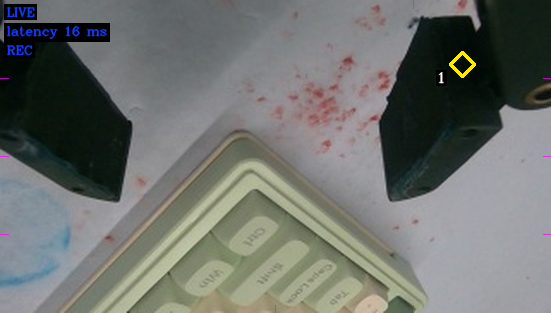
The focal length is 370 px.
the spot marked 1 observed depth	7.6 centimetres
